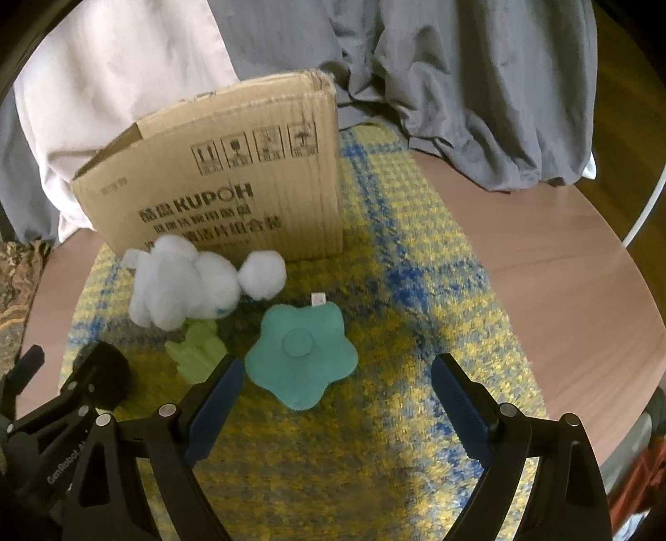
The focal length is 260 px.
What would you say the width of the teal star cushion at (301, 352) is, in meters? 0.078
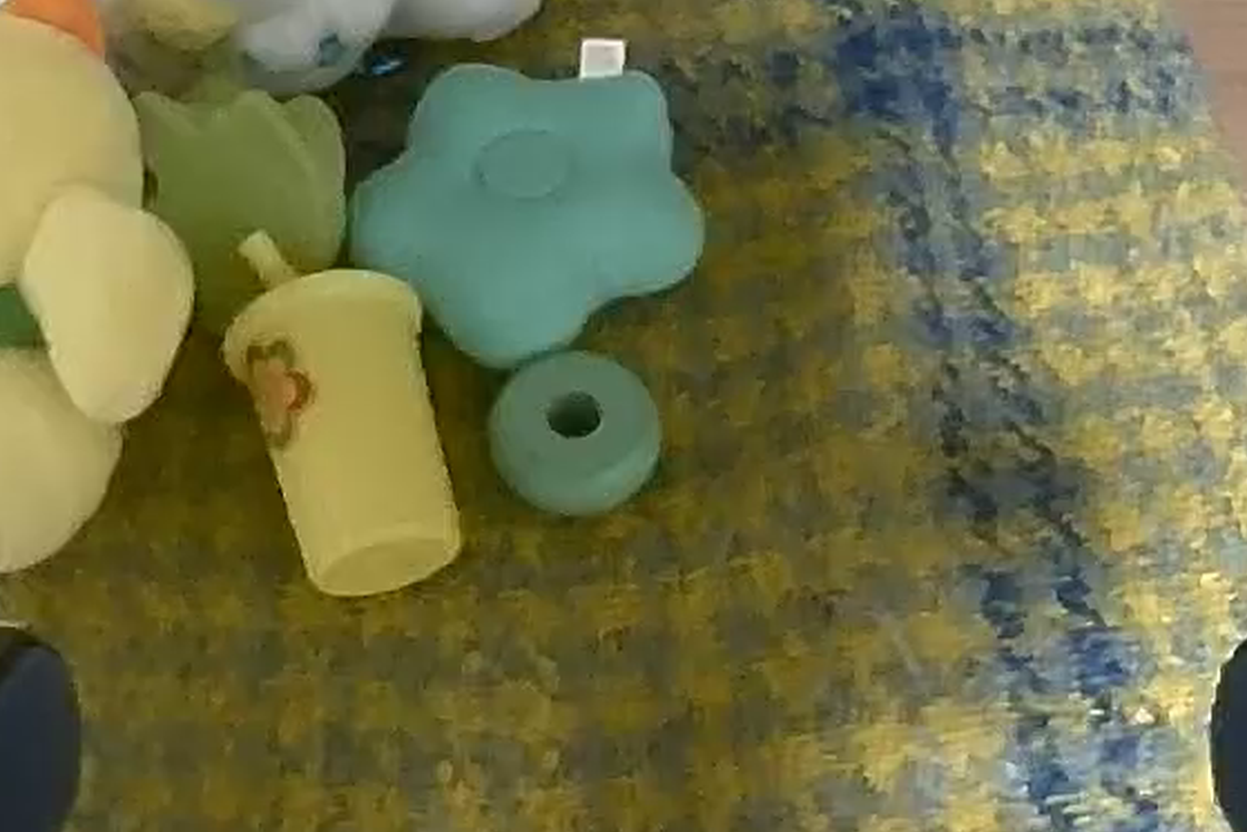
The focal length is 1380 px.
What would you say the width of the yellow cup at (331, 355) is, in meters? 0.033
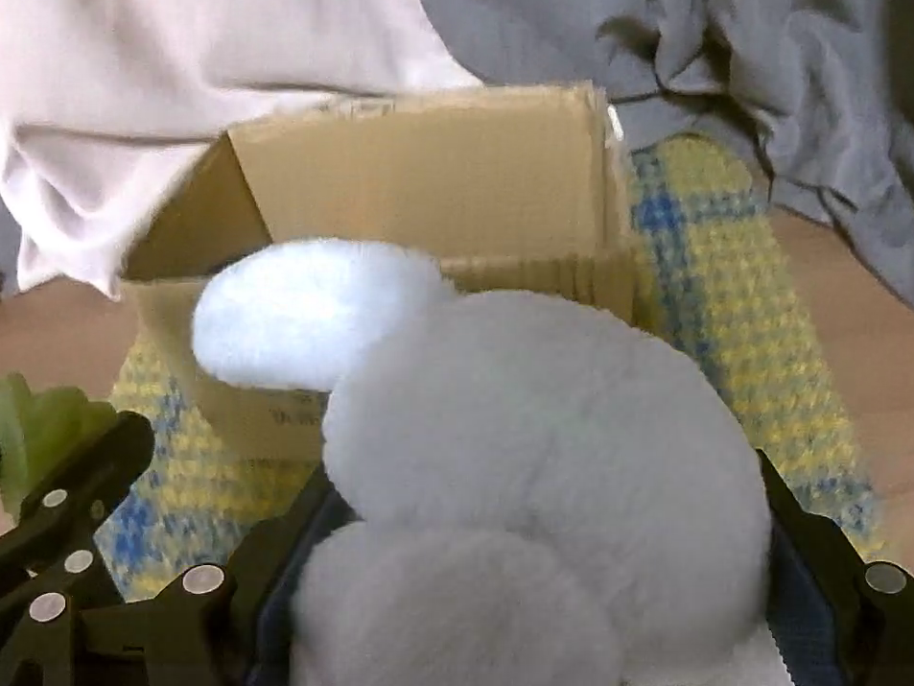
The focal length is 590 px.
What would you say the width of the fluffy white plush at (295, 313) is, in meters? 0.030
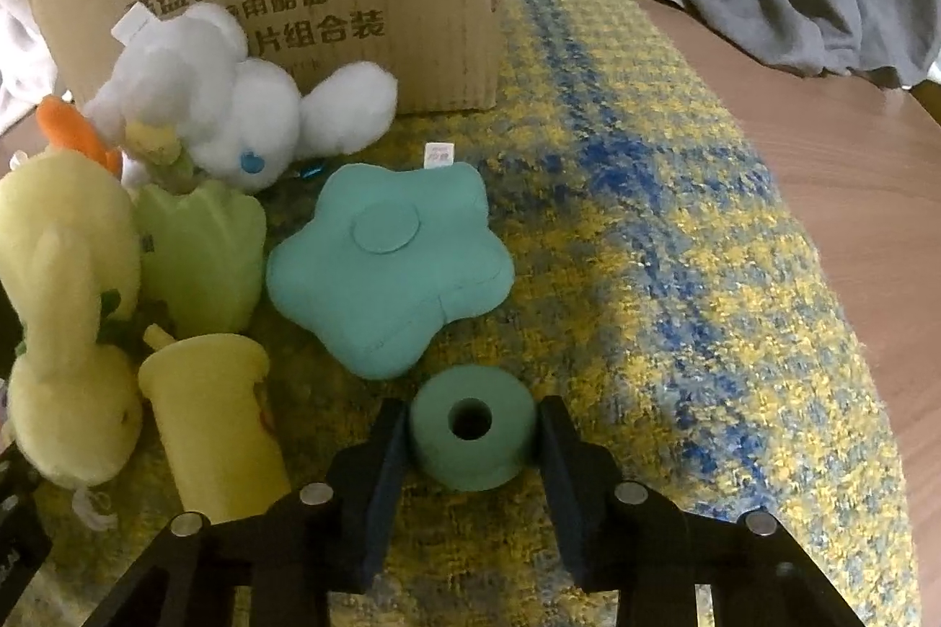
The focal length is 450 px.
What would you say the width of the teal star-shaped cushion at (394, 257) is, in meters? 0.074
